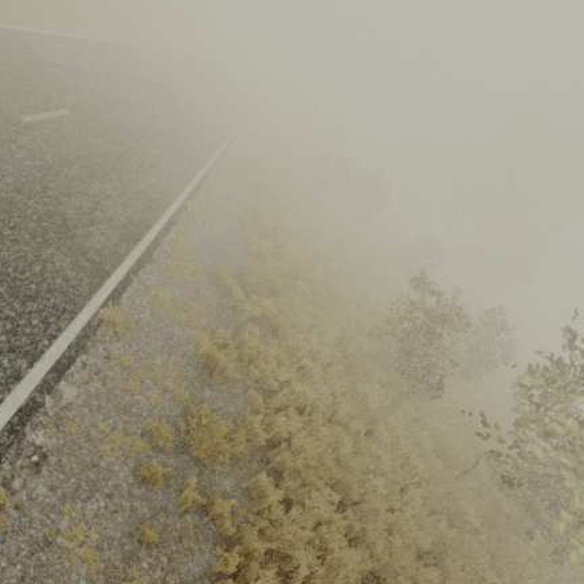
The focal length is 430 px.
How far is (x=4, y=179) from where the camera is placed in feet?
23.3

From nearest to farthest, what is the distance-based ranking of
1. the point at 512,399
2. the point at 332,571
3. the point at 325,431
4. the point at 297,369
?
1. the point at 332,571
2. the point at 325,431
3. the point at 297,369
4. the point at 512,399

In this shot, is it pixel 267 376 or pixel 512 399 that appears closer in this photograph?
pixel 267 376

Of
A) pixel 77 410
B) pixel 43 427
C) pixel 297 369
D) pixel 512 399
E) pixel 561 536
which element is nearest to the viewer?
pixel 43 427

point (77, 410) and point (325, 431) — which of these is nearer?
point (77, 410)

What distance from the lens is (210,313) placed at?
9.14 meters

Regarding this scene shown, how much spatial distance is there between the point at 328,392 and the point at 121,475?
17.8 feet

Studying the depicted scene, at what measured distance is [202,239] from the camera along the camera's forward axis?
1161cm

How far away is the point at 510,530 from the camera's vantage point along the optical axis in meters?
11.4

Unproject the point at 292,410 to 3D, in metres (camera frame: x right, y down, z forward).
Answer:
(-0.03, 2.28, 8.24)

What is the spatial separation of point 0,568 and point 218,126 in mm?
22266

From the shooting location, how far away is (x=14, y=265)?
19.4 feet

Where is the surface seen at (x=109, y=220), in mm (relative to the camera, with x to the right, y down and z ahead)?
(-3798, -1470, 8608)

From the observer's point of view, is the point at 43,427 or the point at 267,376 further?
the point at 267,376

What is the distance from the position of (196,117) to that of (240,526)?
1941 cm

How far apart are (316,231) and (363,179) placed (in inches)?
597

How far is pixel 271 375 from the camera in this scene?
851cm

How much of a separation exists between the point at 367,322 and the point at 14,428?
11.7 meters

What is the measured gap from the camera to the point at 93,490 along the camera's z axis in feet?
15.2
